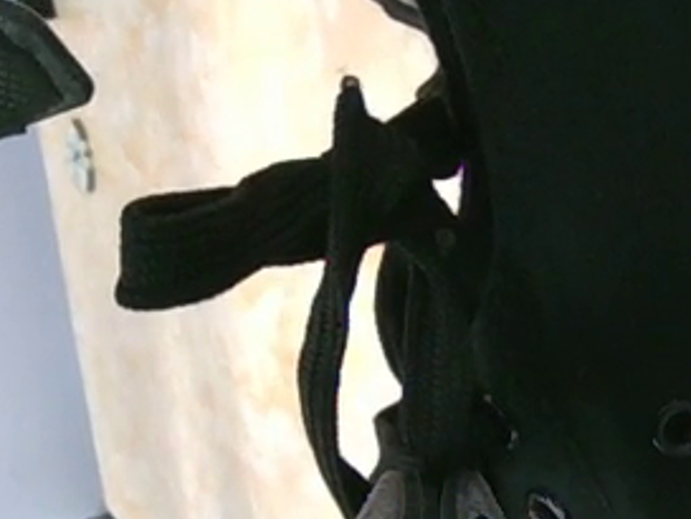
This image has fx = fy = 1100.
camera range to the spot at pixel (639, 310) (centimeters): 14.2
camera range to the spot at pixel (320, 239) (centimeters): 14.1
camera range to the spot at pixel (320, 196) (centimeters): 14.0
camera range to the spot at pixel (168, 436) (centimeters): 56.9
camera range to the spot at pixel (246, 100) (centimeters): 38.0
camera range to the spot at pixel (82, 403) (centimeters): 80.3
